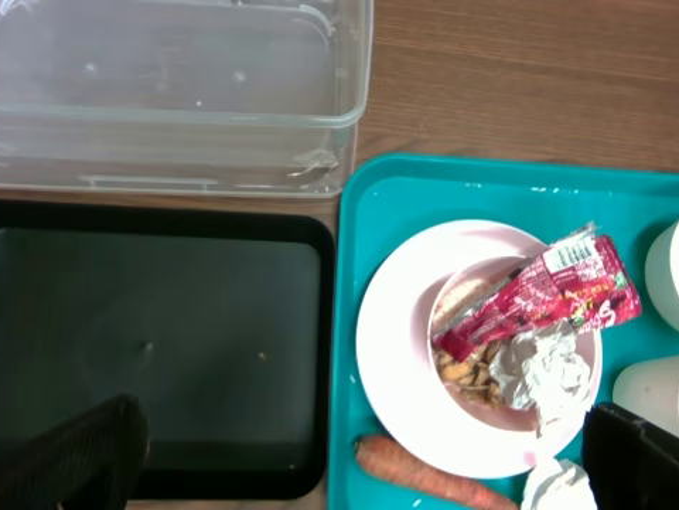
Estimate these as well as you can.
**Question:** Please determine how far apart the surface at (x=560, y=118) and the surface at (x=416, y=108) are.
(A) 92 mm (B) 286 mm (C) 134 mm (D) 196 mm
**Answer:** (C)

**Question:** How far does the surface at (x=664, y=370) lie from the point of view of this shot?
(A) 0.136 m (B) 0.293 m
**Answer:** (B)

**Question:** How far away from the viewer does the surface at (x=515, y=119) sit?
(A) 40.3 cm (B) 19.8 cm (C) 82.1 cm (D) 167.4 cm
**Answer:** (A)

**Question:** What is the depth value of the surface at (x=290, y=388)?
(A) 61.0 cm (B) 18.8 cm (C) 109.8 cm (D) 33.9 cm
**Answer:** (D)

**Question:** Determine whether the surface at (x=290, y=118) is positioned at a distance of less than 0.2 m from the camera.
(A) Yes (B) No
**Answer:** (B)

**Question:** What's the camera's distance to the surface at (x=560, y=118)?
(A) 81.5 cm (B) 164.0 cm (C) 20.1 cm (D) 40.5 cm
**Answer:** (D)

